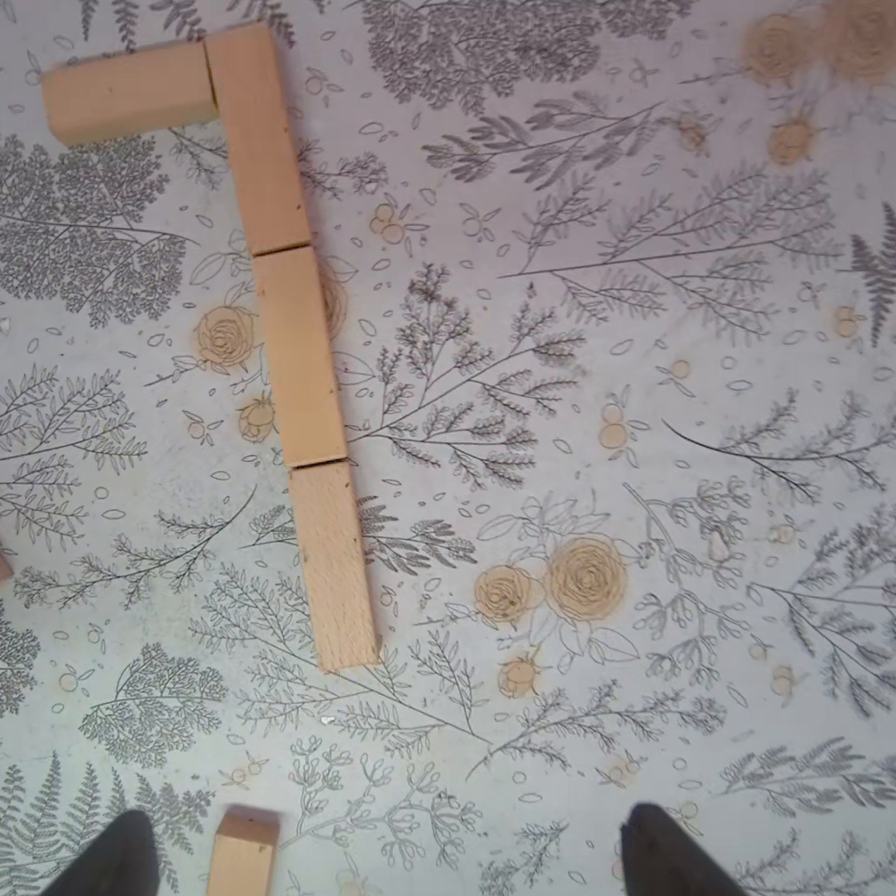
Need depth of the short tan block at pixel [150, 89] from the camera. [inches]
10.5 in
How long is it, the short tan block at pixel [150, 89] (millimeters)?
75 mm
